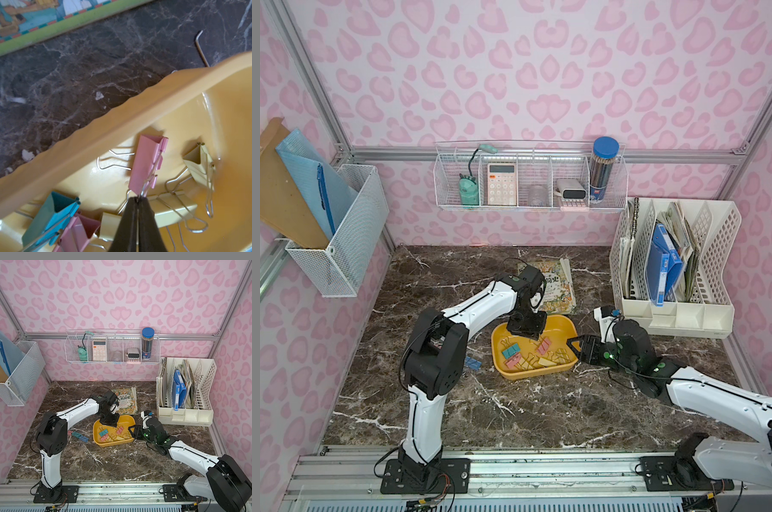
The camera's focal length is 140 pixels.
Q1. Where does the pink binder clip located at (145, 163) sit laterally compared with the fingertips?
A1. 0.7 centimetres to the right.

Q2. For alignment with the pink binder clip located at (145, 163), how much vertical motion in the tool frame does the gripper need?
A2. 0.6 centimetres up.

Q3. How much more must the gripper move forward for its fingers to be level with the pink binder clip located at (145, 163)?
A3. 2.9 centimetres.

